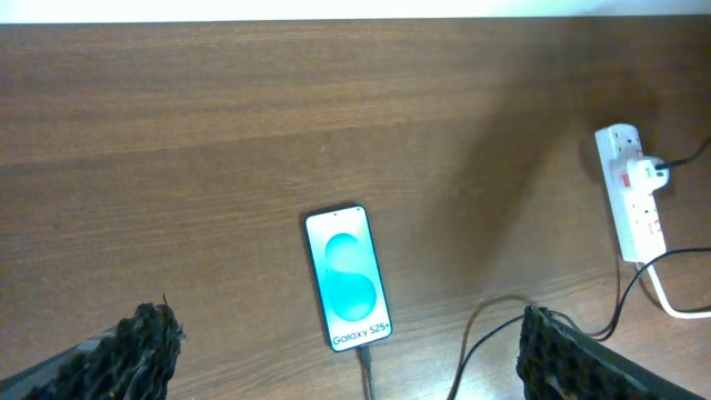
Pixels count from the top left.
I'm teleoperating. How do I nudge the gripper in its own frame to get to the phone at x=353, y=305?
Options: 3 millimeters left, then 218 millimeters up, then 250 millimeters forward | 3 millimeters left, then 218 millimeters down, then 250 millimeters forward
3 millimeters left, then 218 millimeters down, then 250 millimeters forward
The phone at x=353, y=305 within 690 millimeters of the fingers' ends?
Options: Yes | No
Yes
